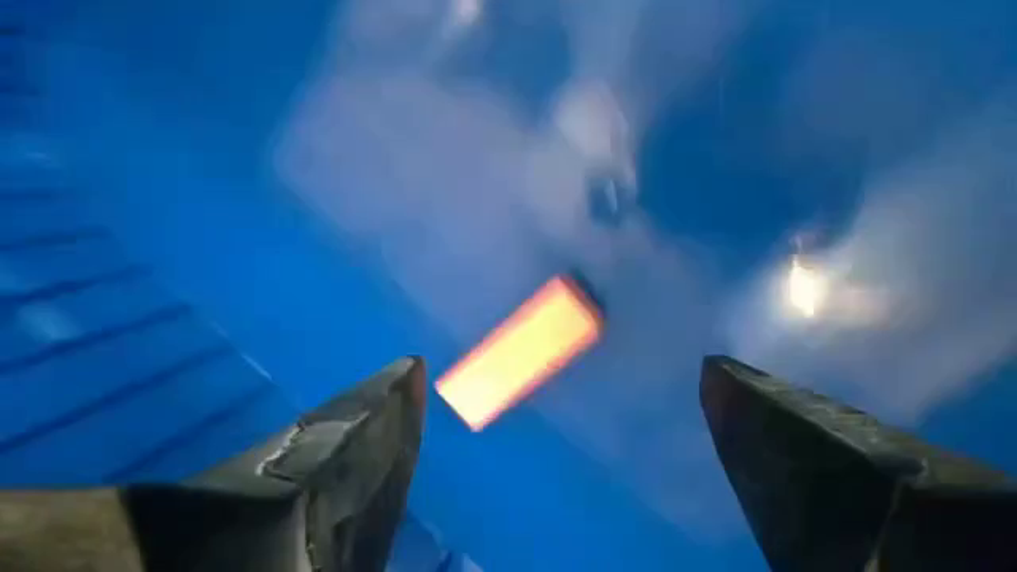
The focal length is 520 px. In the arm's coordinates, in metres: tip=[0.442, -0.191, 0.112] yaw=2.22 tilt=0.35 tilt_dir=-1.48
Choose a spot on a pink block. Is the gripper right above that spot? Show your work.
Pink block: at (520, 350)
Spot straight below the gripper: (622, 292)
Error right in the image: about -0.035 m
Error up in the image: about -0.020 m
Image right, in the arm's axes = (cos(yaw), sin(yaw)) = (cos(2.22), sin(2.22)) = (-0.605, 0.797)
Image up, in the arm's axes = (-sin(yaw), cos(yaw)) = (-0.797, -0.605)
Move = error right * image right + error up * image up = -0.035 * (-0.605, 0.797) + (-0.020) * (-0.797, -0.605) = (0.037, -0.016) m
New position = tip + move = (0.442, -0.191) + (0.037, -0.016) = (0.479, -0.207) m
Length of the move = sqrt(0.037^2 + (-0.016)^2) = 0.040 m
Lined up (within 0.02 m)? 0.040 >= 0.02, so no
